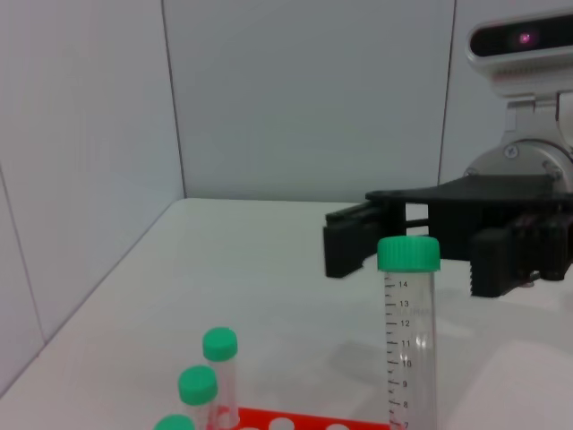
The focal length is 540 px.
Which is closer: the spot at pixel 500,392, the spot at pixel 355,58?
The spot at pixel 500,392.
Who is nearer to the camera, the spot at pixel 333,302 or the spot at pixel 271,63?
The spot at pixel 333,302 sits closer.
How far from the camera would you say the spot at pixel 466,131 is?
Close to 74.9 cm.
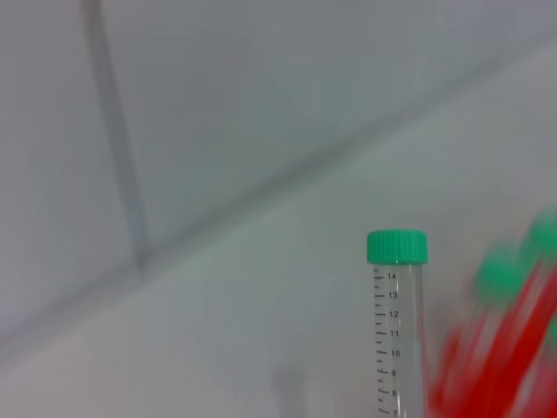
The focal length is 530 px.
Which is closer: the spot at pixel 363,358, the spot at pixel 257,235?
The spot at pixel 363,358.
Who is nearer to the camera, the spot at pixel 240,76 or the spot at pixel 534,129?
The spot at pixel 240,76 sits closer.
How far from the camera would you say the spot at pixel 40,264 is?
Close to 36.3 cm.
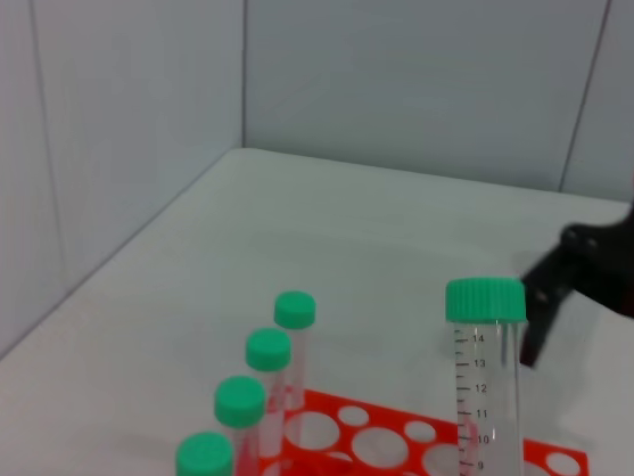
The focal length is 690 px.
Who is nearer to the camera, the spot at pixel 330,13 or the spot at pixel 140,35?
The spot at pixel 140,35 sits closer.
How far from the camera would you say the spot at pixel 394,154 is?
Close to 82.6 cm.
